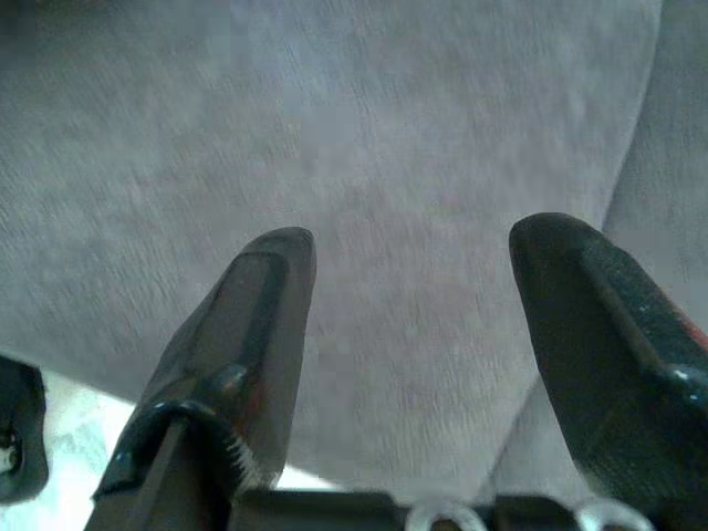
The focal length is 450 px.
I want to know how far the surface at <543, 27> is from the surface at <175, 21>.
22.8cm
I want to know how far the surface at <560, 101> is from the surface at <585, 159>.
4.2cm
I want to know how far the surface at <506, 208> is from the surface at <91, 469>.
66.9cm
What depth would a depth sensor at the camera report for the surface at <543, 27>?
29.2cm
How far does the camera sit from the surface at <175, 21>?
23.6cm
